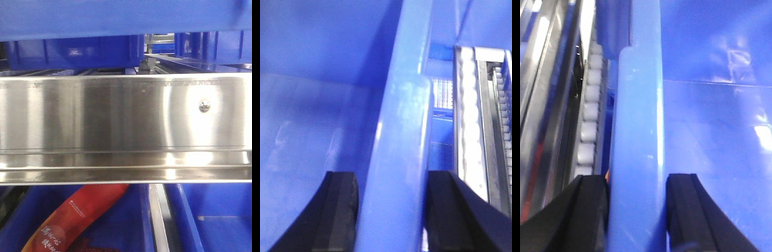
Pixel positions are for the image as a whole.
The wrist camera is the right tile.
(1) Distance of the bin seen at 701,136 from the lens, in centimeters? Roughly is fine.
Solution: 31 cm
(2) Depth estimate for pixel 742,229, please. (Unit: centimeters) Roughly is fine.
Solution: 27 cm
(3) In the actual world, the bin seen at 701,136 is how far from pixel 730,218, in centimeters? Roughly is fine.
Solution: 9 cm
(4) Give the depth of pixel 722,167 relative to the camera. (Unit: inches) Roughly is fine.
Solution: 12 in
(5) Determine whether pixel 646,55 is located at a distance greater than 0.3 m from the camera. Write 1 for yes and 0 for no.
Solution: 0
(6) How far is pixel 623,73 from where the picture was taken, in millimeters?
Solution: 119 mm
